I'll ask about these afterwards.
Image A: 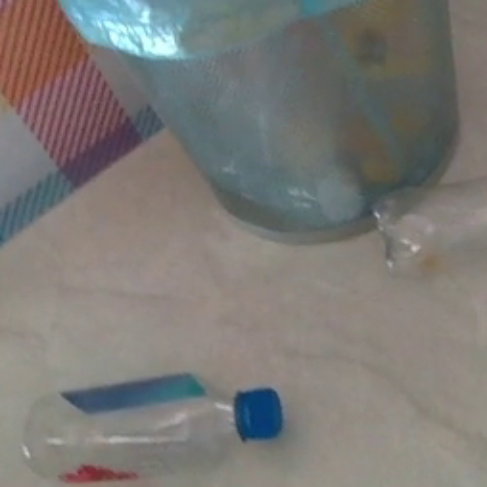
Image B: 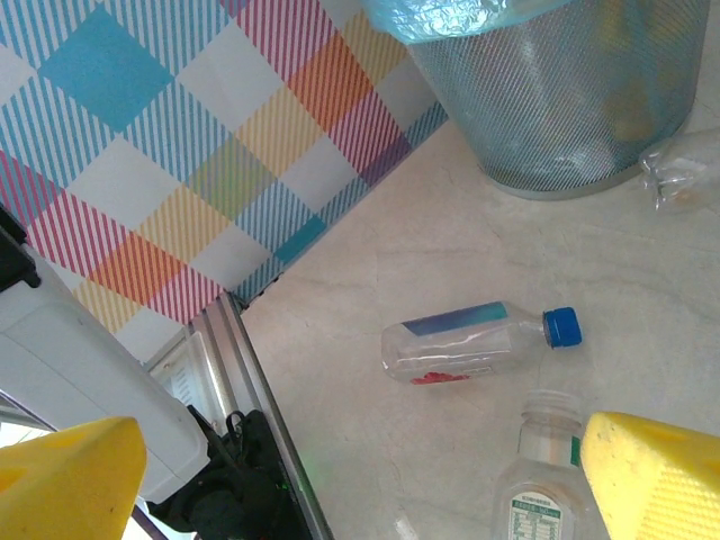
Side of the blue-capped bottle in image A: left.
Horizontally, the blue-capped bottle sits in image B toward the right.
